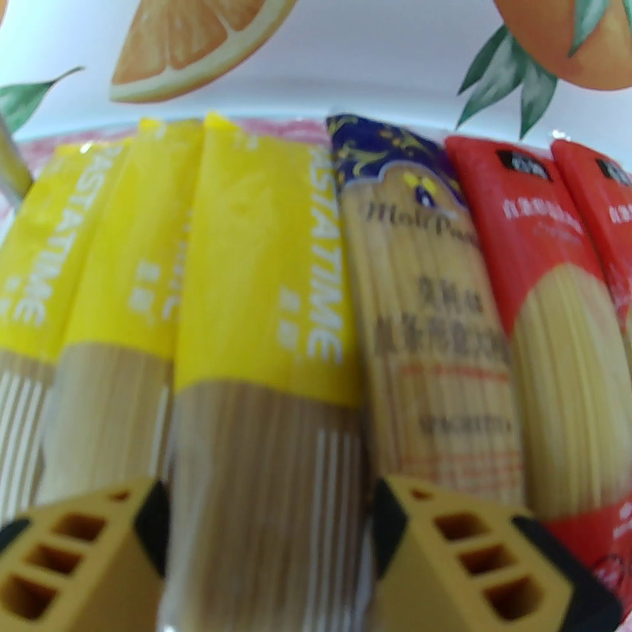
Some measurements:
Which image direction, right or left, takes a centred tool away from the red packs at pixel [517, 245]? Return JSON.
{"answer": "left"}
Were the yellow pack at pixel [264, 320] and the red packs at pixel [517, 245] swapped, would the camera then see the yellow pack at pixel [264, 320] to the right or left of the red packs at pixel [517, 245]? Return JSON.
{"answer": "right"}
